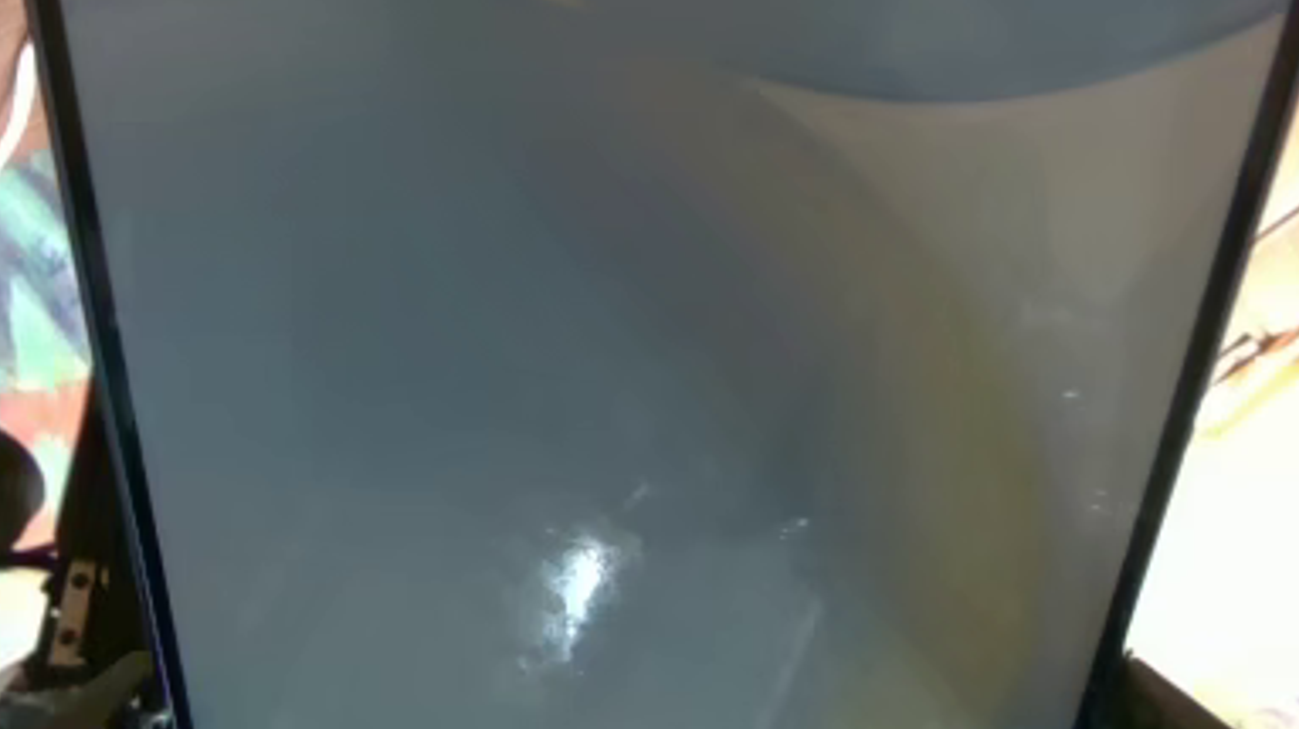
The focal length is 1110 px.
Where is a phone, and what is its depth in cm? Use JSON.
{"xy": [669, 72], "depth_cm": 6.8}
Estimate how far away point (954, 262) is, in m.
0.072
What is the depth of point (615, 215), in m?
0.072
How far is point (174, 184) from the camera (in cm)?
7.1
